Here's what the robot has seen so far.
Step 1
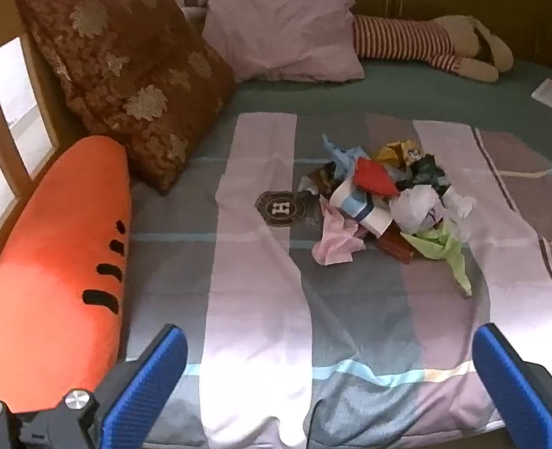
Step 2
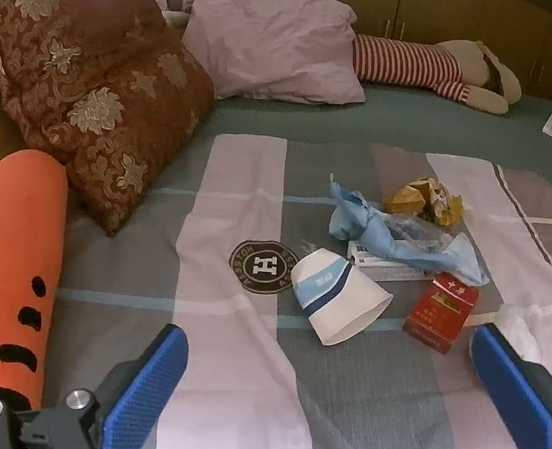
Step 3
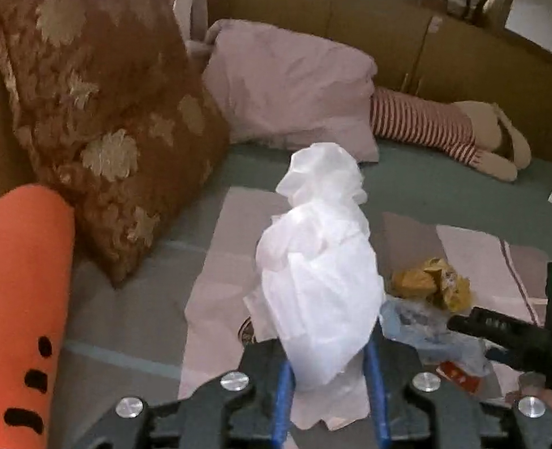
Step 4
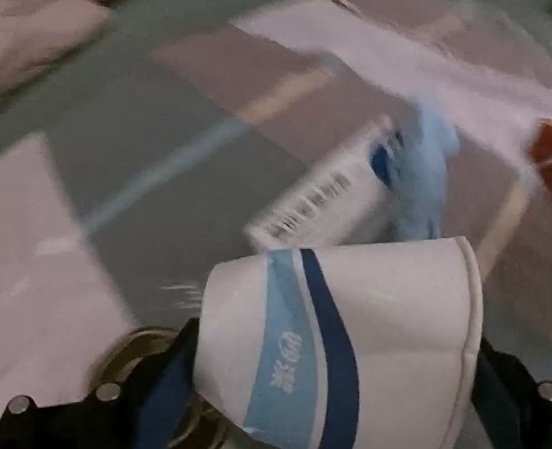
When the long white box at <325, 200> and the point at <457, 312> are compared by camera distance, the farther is the long white box at <325, 200>.
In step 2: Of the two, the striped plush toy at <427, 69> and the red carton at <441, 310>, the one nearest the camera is the red carton.
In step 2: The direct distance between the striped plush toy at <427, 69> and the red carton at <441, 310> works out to 92.0 centimetres.
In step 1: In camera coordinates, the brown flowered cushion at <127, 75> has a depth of 53.7 centimetres.
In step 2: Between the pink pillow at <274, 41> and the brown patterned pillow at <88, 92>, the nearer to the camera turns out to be the brown patterned pillow.
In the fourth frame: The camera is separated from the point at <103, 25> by 48.2 centimetres.
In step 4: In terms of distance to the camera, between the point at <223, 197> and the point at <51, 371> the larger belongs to the point at <223, 197>.
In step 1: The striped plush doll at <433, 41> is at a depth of 103.2 centimetres.
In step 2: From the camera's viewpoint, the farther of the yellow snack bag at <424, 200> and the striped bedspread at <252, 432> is the yellow snack bag.
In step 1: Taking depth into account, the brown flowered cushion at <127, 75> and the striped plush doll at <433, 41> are 103.3 centimetres apart.
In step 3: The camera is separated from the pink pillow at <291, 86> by 83.4 centimetres.
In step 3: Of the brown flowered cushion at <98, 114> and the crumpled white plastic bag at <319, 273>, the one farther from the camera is the brown flowered cushion.
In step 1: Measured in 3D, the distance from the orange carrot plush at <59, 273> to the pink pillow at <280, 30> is 88.4 centimetres.
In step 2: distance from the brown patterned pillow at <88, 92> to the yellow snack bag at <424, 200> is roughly 47.9 centimetres
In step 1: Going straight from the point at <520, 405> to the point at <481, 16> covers 174.9 centimetres.
